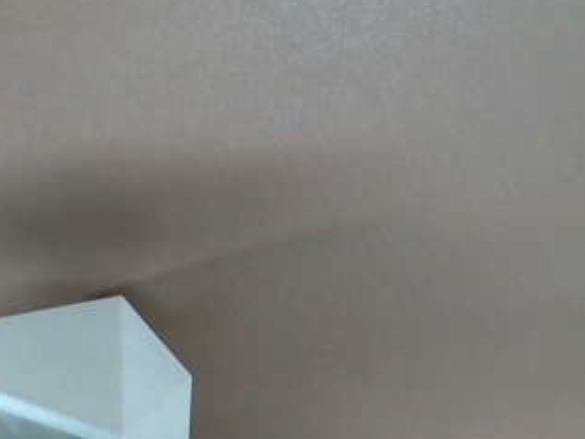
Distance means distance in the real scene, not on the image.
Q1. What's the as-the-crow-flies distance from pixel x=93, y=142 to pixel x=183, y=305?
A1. about 0.059 m

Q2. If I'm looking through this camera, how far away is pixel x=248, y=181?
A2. about 0.223 m

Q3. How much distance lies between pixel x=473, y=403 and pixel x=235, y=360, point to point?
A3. about 0.080 m

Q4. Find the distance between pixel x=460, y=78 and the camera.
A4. about 0.222 m

